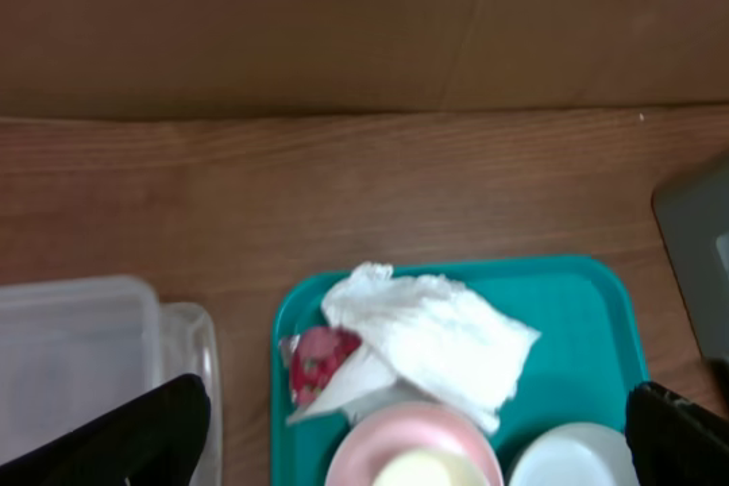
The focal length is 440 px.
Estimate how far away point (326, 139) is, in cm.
41.3
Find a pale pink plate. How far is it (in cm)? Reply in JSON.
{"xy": [408, 425], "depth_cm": 29.9}
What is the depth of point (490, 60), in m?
0.36
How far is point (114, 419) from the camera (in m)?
0.07
